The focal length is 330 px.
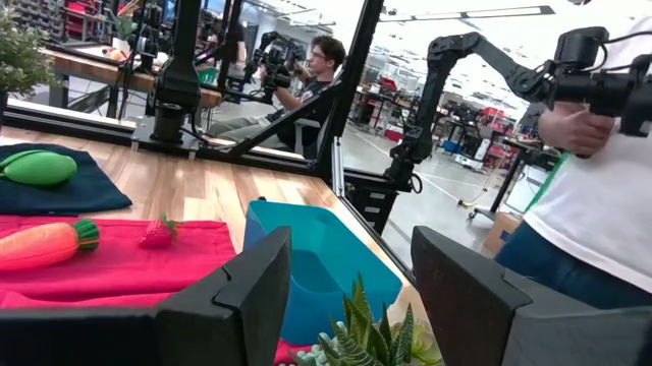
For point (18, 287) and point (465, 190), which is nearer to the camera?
point (18, 287)

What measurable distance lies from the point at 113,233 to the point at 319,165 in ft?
1.675

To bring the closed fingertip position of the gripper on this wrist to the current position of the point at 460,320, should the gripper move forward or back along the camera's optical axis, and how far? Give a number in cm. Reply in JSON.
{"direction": "back", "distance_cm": 3.3}

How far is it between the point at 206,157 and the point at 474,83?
440.4 centimetres

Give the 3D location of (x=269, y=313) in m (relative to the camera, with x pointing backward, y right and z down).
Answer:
(-0.078, -0.014, 0.030)

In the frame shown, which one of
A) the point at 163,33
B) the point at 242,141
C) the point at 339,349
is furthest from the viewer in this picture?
the point at 163,33

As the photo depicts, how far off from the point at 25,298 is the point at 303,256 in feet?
0.976

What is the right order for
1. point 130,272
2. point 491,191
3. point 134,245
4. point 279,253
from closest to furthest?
point 279,253
point 130,272
point 134,245
point 491,191

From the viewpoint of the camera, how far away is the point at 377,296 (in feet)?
1.079

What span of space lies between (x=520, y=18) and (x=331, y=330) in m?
4.399

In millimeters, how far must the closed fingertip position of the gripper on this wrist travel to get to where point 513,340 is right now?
56

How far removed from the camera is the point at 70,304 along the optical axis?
27.2 centimetres

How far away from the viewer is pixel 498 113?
14.373 feet

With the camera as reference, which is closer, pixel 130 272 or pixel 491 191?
pixel 130 272

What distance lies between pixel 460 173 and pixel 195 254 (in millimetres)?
4792

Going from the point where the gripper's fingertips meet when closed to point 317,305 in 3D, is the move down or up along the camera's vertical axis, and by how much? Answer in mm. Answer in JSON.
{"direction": "down", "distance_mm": 87}

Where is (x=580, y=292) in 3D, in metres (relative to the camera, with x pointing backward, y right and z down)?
(-0.589, 0.455, 0.192)

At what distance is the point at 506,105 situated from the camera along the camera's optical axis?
4.321 meters

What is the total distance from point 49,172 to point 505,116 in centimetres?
486.9

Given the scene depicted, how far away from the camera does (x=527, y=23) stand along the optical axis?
11.782ft

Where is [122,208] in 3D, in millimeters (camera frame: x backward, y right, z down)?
(-448, -280, 31)

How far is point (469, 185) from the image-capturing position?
4.627 m

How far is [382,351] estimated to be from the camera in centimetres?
20.2

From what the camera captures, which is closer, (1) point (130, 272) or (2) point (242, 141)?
(1) point (130, 272)

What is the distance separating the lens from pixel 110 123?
707 mm

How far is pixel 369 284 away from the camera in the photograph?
385mm

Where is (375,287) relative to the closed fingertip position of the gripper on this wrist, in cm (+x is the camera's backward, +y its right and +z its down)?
(-26.6, 4.4, 9.6)
